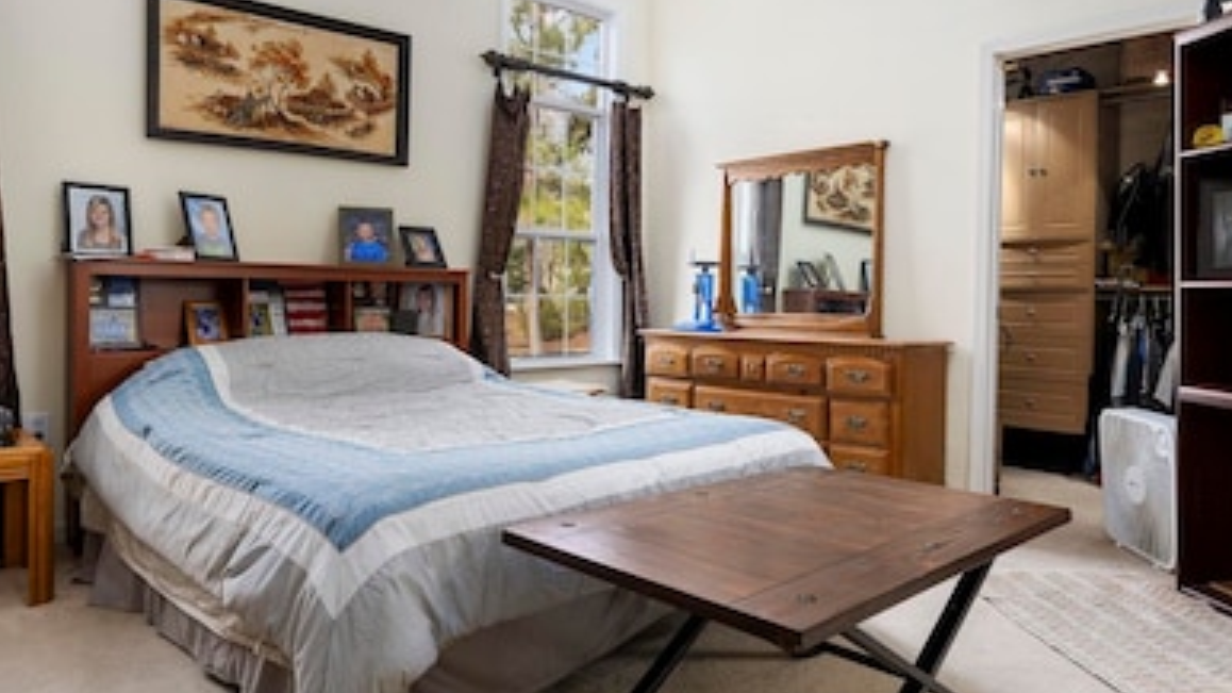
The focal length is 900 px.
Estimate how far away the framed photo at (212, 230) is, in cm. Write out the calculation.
Endpoints: (202, 192), (214, 260)
Actual size ~ 28.3 cm
Size in the image = sqrt((214 - 202)**2 + (260 - 192)**2) = 69 px
Distance from the camera = focal length * actual size / size in the image = 900 * 28.3 / 69 = 369.1 cm
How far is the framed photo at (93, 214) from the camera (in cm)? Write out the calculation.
Endpoints: (97, 184), (97, 258)
Actual size ~ 28.2 cm
Size in the image = 258 - 184 = 74 px
Distance from the camera = focal length * actual size / size in the image = 900 * 28.2 / 74 = 343.0 cm
